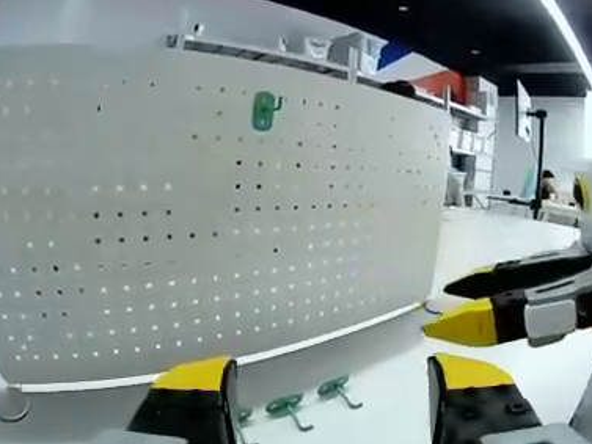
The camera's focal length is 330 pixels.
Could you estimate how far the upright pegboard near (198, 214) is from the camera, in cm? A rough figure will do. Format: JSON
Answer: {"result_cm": 34}
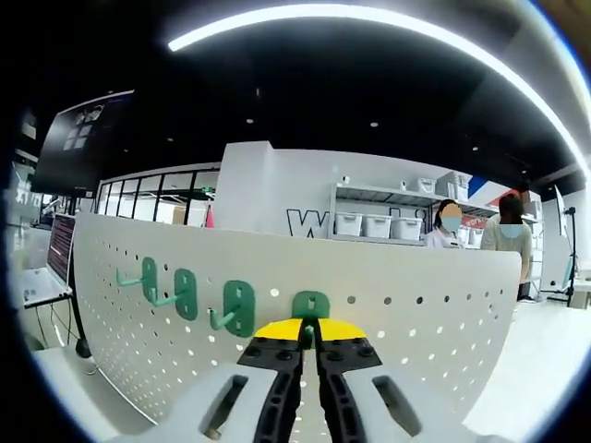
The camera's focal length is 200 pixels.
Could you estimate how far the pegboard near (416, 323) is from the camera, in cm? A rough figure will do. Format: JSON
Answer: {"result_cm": 11}
